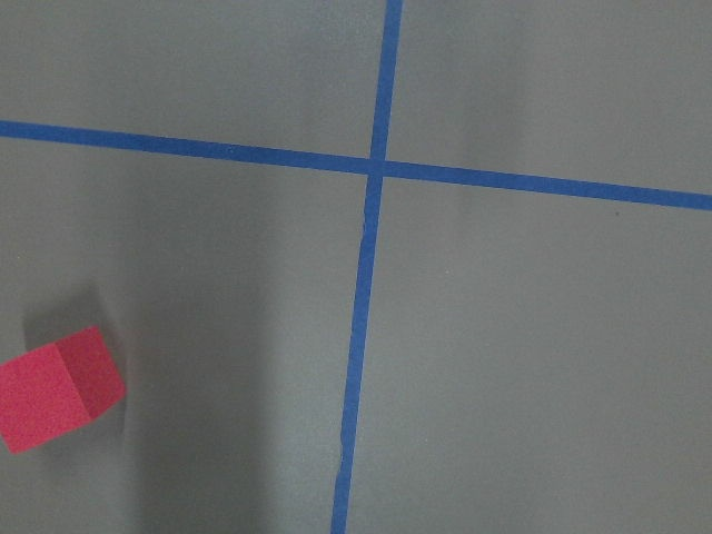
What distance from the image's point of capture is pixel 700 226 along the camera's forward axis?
342 millimetres

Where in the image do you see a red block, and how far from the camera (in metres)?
(56, 389), 0.281 metres

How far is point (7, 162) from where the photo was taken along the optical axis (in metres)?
0.322

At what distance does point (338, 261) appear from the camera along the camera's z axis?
33.6 centimetres

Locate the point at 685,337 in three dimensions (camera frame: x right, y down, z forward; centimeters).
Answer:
(22.5, 5.0, 34.9)

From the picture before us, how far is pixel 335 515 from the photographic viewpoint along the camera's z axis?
352mm

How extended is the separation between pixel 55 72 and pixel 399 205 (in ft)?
0.758

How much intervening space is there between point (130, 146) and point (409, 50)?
0.612 ft

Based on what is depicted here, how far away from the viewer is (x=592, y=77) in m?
0.330

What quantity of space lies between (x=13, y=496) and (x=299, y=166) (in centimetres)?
29.3

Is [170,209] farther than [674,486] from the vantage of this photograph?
No

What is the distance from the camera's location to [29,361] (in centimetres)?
27.9

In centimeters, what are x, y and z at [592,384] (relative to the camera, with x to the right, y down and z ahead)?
(16.1, 8.1, 35.0)

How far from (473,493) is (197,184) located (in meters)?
0.279

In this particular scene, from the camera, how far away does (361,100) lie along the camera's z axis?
32.6cm

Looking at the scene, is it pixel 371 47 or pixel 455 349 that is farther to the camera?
pixel 455 349

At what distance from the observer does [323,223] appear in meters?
0.333
